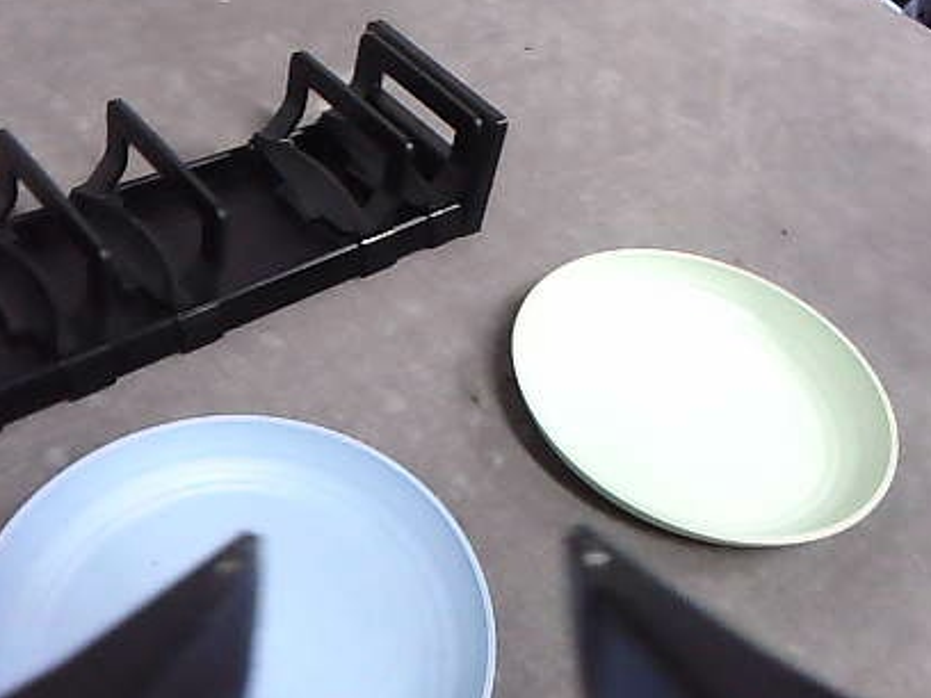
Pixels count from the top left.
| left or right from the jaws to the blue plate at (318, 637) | left |
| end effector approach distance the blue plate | 237 mm |
